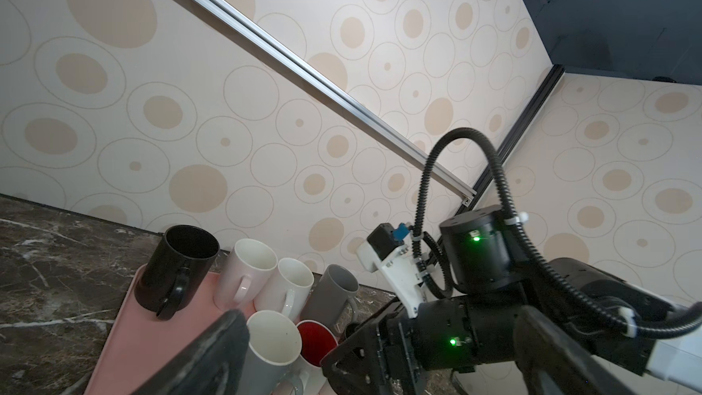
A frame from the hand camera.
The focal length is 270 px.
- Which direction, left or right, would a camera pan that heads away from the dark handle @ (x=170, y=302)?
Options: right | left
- right
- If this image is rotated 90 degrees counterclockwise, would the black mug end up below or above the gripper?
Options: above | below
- below
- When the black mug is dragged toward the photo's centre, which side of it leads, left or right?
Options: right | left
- right
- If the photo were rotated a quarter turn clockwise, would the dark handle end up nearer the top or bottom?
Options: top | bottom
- top
